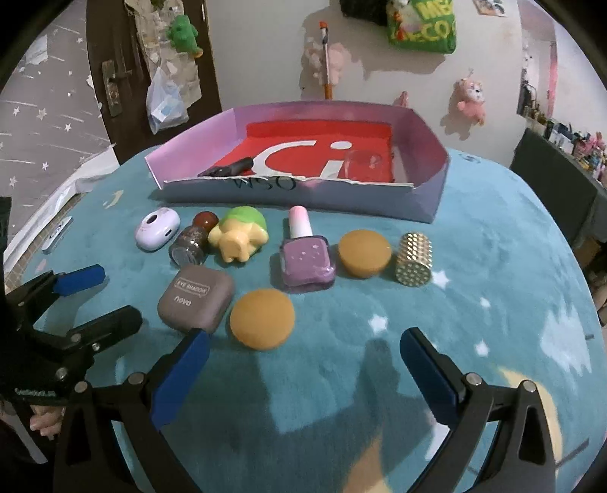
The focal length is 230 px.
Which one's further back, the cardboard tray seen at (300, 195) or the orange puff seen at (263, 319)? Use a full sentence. Between the cardboard tray seen at (300, 195) and the orange puff seen at (263, 319), the greater distance from the camera belongs to the cardboard tray.
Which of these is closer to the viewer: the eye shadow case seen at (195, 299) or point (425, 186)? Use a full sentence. Between the eye shadow case seen at (195, 299) and point (425, 186), the one that comes first in depth is the eye shadow case seen at (195, 299).
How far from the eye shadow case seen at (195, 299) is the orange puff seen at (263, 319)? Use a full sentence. distance from the orange puff seen at (263, 319) to the eye shadow case seen at (195, 299) is roughly 1.9 inches
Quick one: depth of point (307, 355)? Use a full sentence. In this image, the depth of point (307, 355) is roughly 4.9 inches.
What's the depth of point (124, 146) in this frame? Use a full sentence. Measured from the camera, point (124, 146) is 24.8 inches away.
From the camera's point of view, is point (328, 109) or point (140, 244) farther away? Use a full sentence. Of point (140, 244) and point (328, 109), the one with the larger depth is point (328, 109).
